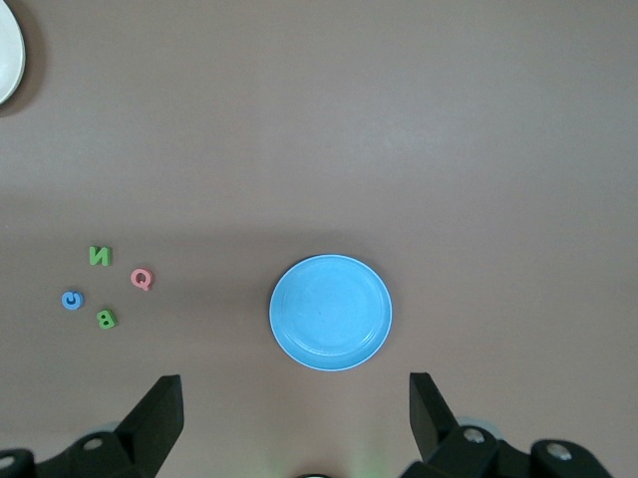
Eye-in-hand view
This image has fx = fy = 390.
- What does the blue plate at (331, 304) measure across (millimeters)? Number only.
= 196
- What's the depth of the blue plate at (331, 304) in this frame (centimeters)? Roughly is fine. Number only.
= 64
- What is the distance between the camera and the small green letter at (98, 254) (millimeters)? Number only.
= 633
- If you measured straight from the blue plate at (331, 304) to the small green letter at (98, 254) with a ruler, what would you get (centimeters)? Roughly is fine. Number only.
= 39
